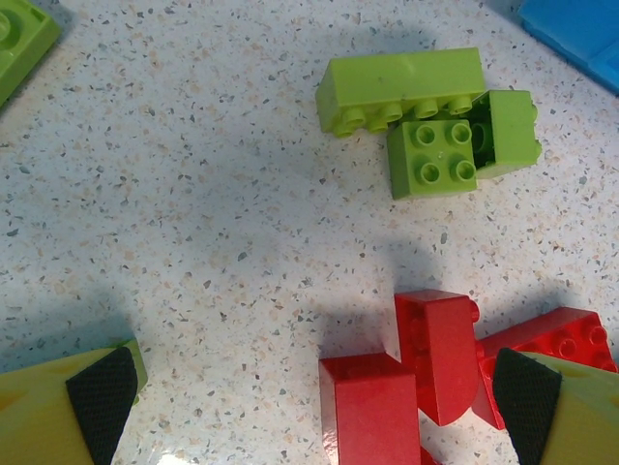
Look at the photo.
> Turning the photo upside down by spinning it 180 degrees, on which side would the square green brick at (430,152) appear, left or right?
left
> To keep the square green brick at (430,152) in the shot while discarding one half, right or left, which half goes?
left
